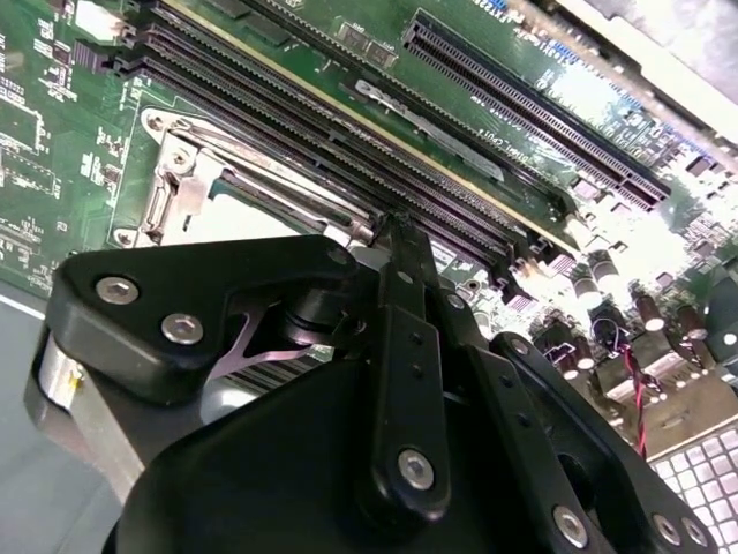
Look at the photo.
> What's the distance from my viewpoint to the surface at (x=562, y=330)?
approx. 177 millimetres
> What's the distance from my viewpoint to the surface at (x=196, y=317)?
approx. 77 millimetres
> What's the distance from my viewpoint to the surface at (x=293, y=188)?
approx. 158 millimetres
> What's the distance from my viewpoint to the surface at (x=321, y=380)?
approx. 83 millimetres
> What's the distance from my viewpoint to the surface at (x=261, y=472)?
approx. 62 millimetres
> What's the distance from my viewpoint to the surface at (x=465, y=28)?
approx. 123 millimetres
